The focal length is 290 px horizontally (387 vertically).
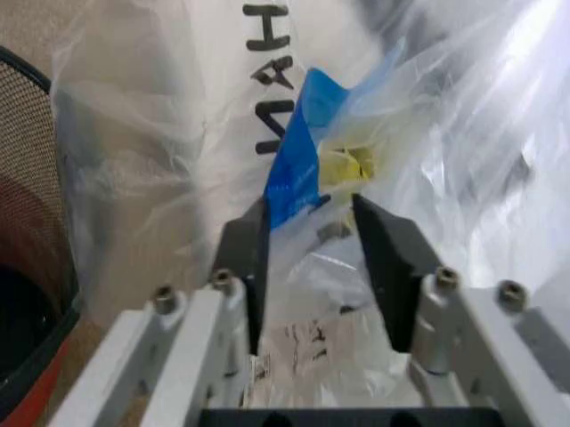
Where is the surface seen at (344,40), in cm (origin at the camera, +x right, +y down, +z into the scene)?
(5.6, -11.8, 25.7)

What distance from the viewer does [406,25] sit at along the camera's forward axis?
21.8cm

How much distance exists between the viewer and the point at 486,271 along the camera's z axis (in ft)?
0.625

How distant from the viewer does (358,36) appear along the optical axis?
0.249 m

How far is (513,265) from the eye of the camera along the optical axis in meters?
0.184

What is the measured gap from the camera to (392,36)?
22.6cm

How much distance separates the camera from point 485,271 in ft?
0.626

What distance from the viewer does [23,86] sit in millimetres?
247

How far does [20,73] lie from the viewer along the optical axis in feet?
0.795

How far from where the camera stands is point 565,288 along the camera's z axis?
16.6cm
